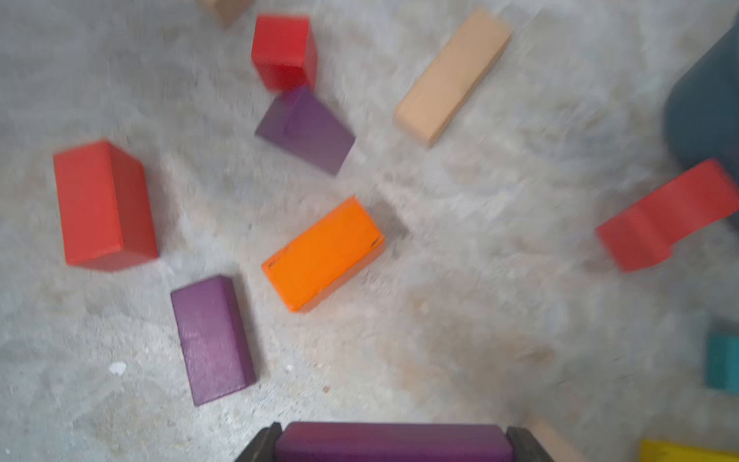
Which lies at a shorter distance from the camera: pixel (542, 375) or pixel (202, 208)?
pixel (542, 375)
Which is the far one, pixel (574, 352) or pixel (468, 438)?
pixel (574, 352)
How far away does pixel (578, 437) sit from the point where this was shot? Use inches.
7.0 inches
What's the distance to pixel (703, 164) from the camera position? Use inches.
6.9 inches
What distance separates pixel (461, 164) from the camera? Use inches.
8.4 inches
